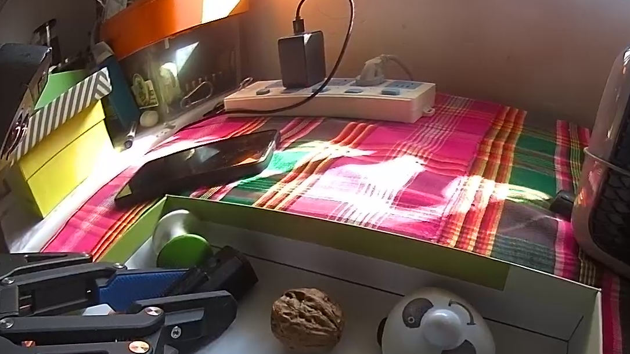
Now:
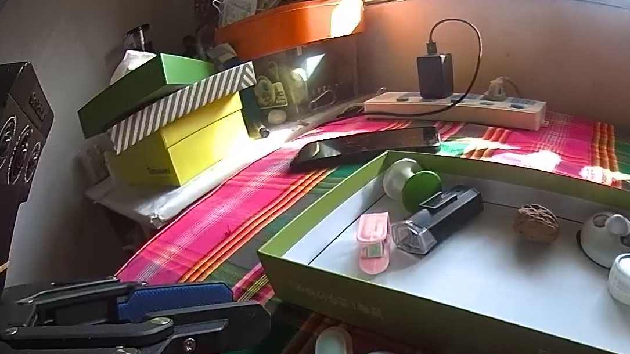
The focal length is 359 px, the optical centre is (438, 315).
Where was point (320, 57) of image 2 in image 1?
[193, 46]
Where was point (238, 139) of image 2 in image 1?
[102, 153]
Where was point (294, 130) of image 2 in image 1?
[158, 137]
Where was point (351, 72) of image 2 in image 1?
[233, 57]
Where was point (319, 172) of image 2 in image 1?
[137, 208]
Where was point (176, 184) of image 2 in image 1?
[40, 216]
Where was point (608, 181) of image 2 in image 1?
[481, 206]
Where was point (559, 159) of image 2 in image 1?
[421, 169]
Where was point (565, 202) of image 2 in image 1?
[377, 268]
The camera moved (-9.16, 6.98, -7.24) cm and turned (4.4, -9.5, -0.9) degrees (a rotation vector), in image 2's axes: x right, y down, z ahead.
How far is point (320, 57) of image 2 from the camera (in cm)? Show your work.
Same point in image 1: (193, 46)
Lens distortion: too large to triangulate
Depth ≈ 47.0 cm
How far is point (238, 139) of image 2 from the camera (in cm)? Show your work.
Same point in image 1: (102, 153)
Lens distortion: too large to triangulate
Depth ≈ 43.7 cm
